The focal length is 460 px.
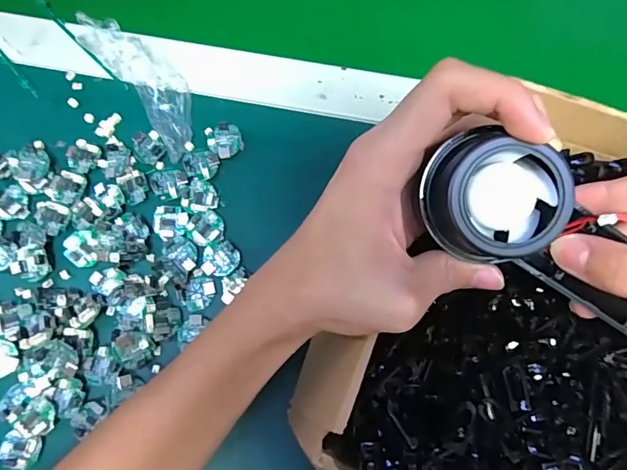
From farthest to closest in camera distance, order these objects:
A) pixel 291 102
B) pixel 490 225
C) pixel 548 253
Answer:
pixel 291 102
pixel 548 253
pixel 490 225

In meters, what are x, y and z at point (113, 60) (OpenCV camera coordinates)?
(-0.145, -0.126, 0.333)

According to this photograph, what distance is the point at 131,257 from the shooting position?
0.994ft

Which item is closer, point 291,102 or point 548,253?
point 548,253

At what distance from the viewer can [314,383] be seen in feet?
0.85

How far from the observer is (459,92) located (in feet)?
0.54

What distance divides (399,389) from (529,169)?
0.458 ft

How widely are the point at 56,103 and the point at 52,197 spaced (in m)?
0.08

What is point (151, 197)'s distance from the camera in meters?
0.32

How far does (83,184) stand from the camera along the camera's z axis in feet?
1.04

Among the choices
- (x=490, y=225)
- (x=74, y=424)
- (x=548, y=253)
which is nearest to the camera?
(x=490, y=225)

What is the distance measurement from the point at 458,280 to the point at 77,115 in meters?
0.29

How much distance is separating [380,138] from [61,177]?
247mm

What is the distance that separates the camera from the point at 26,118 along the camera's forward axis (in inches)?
13.52

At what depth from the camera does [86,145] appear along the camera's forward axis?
0.32 meters

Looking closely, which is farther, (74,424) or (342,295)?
(74,424)

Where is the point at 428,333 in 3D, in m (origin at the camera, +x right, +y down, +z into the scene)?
(0.067, 0.058, 0.268)

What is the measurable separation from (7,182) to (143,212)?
0.323ft

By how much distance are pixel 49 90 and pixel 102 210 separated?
0.11 meters

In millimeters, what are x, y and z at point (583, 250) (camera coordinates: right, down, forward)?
(116, 7, 198)

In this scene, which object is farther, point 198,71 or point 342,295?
point 198,71

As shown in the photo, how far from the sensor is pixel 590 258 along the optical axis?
0.641 ft

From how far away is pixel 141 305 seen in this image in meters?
0.29
